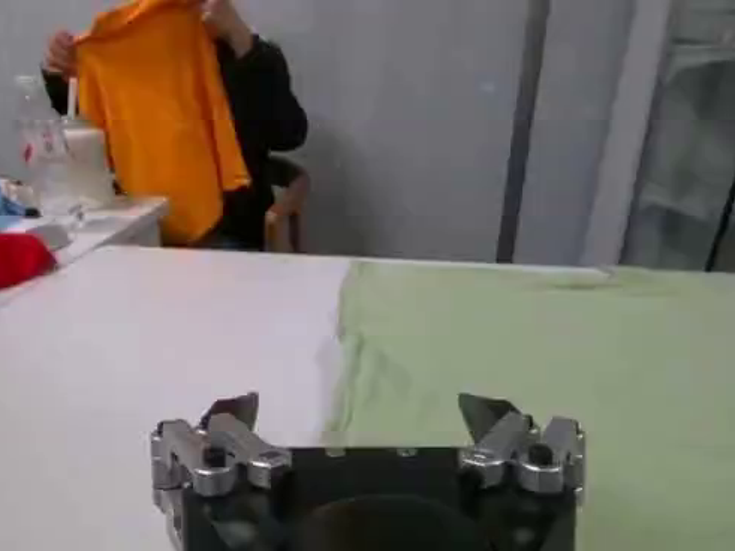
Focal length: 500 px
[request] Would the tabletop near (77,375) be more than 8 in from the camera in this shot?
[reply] Yes
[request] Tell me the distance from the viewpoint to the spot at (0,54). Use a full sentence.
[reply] The distance between the lens and the spot at (0,54) is 71.2 in.
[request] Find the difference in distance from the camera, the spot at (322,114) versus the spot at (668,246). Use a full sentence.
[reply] The depth of the spot at (322,114) exceeds that of the spot at (668,246) by 18.4 in.
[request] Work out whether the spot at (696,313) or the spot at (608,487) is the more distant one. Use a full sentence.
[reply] Looking at the spot at (696,313) and the spot at (608,487), the one further back is the spot at (696,313).
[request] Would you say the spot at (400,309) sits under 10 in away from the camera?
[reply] No
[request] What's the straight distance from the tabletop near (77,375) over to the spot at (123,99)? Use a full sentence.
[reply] The segment joining the tabletop near (77,375) and the spot at (123,99) has a length of 27.1 in.
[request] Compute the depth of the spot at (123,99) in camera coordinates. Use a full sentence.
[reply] The z-distance from the camera to the spot at (123,99) is 35.5 in.
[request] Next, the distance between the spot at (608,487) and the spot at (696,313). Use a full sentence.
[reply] The spot at (696,313) lies at a distance from the spot at (608,487) of about 13.1 in.
